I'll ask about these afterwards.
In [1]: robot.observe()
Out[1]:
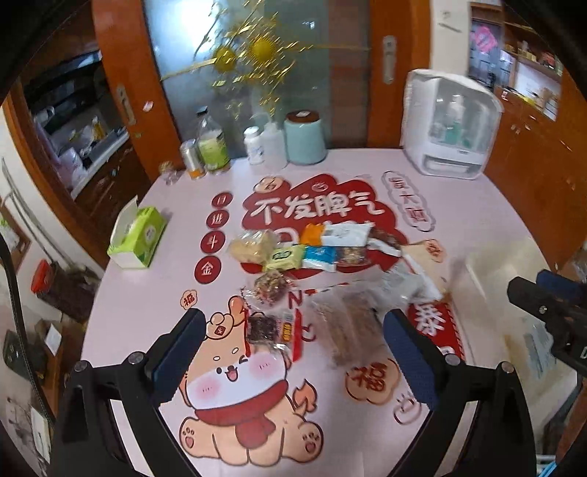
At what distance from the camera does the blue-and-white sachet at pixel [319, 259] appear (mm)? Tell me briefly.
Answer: It's 372 mm away.
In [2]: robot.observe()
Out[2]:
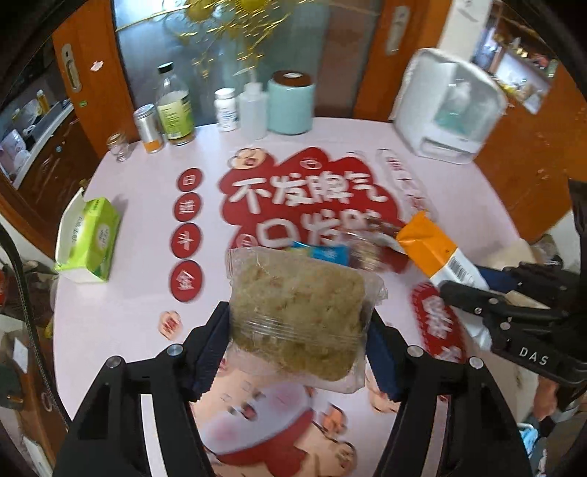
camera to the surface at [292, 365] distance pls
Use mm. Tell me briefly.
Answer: 91 mm or so.
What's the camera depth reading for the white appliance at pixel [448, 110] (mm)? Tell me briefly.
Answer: 377 mm or so.
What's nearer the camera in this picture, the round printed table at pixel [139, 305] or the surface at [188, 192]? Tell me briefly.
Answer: Closer: the round printed table at pixel [139, 305]
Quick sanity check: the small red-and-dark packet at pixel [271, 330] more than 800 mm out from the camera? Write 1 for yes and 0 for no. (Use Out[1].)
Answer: 0
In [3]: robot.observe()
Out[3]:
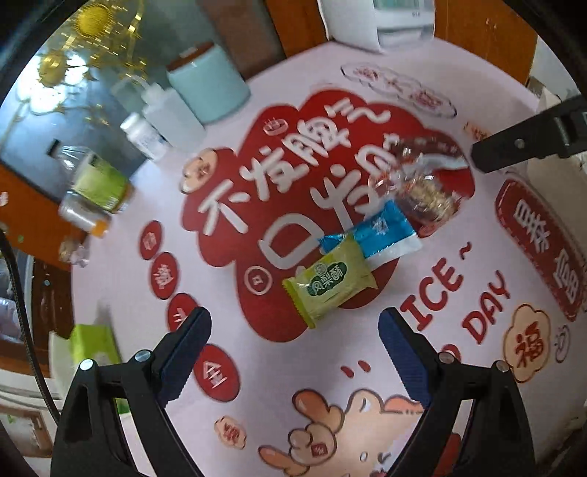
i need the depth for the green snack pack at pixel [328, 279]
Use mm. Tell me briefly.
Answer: I'd estimate 171 mm.
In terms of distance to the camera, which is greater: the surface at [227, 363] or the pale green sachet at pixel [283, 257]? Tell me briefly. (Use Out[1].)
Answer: The pale green sachet at pixel [283, 257] is farther.
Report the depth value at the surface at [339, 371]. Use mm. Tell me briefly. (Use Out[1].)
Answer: Looks like 274 mm.
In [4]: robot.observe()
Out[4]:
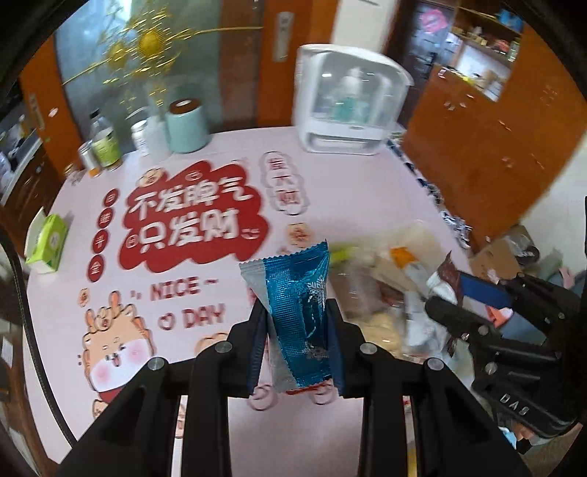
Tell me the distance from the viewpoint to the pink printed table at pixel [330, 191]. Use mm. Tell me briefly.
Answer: Maybe 506 mm.
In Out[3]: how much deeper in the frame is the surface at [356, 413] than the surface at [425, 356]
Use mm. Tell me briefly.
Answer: 80 mm more distance.
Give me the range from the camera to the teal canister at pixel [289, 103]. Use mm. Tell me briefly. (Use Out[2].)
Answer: It's about 396 mm away.
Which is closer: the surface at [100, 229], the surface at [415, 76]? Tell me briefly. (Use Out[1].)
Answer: The nearer one is the surface at [415, 76].
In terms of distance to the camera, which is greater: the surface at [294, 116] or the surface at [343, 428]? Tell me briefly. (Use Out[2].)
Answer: Looks like the surface at [294, 116].
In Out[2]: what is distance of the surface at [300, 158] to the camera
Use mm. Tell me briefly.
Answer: It's about 435 mm away.
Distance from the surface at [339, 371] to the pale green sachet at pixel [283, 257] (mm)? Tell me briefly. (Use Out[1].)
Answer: About 199 mm, straight-line.
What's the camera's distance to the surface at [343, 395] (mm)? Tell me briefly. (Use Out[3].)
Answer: Maybe 157 mm.
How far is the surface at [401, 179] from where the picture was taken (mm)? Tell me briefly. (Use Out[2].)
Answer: I'd estimate 440 mm.
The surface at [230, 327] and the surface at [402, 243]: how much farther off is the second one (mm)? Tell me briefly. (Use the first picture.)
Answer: Just about 68 mm.
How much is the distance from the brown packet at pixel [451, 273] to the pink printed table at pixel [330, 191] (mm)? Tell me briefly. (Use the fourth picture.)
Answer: Best guess: 400 mm.
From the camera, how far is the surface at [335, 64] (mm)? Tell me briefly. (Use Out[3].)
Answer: 322 mm, roughly.
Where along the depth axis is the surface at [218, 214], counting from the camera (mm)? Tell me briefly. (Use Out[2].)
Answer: Somewhere near 354 mm.
